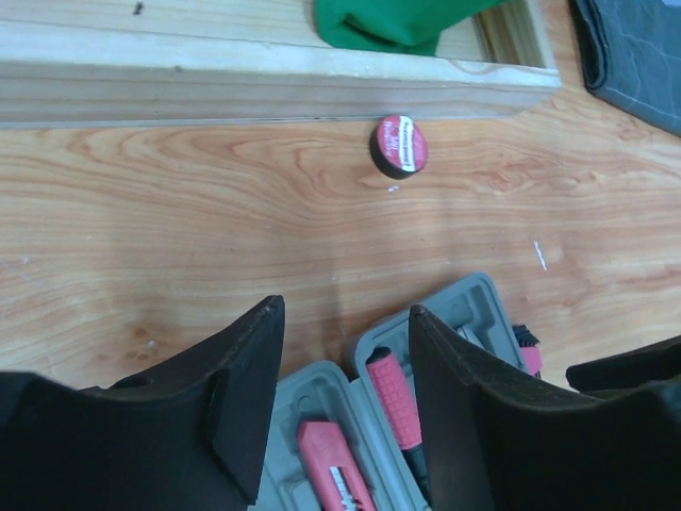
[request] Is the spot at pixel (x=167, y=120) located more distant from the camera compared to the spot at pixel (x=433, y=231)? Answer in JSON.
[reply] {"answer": false}
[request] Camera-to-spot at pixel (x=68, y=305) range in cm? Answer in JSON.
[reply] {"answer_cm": 18.2}
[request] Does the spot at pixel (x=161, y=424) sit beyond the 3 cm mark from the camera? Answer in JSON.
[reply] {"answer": true}
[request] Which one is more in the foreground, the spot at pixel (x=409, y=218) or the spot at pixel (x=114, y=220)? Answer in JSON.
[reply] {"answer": "spot at pixel (x=114, y=220)"}
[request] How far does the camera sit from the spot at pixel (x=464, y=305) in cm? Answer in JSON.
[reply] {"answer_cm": 28.6}
